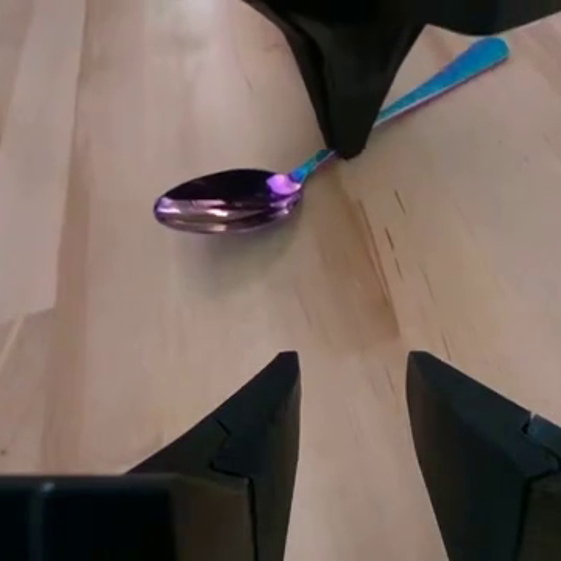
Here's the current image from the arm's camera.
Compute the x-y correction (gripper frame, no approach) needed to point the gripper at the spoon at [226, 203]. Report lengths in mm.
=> left: 48 mm, then up: 12 mm
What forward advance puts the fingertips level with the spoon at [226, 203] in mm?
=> around 118 mm
